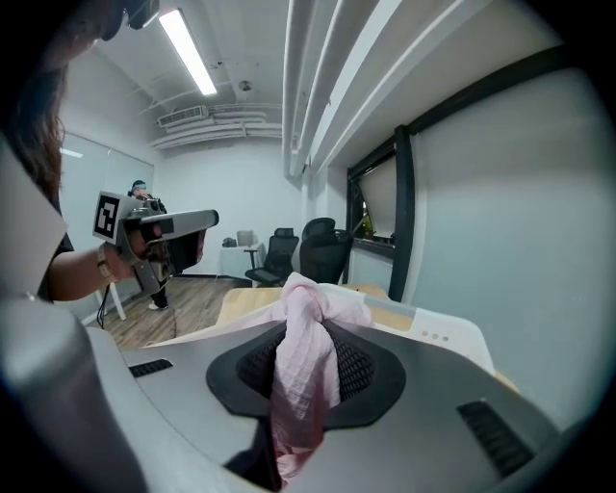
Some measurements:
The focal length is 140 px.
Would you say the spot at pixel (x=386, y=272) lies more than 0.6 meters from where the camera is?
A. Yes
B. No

A

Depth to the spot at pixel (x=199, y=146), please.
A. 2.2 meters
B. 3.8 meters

A

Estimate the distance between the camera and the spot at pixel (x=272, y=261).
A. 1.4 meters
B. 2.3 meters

B

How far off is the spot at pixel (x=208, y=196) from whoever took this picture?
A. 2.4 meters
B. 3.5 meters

A

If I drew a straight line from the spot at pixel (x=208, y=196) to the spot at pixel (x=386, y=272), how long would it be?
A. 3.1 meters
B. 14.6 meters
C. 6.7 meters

A

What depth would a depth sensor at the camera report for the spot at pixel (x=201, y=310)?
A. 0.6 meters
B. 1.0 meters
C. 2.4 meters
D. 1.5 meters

D

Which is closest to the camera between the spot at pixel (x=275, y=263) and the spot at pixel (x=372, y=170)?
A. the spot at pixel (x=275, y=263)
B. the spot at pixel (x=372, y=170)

B

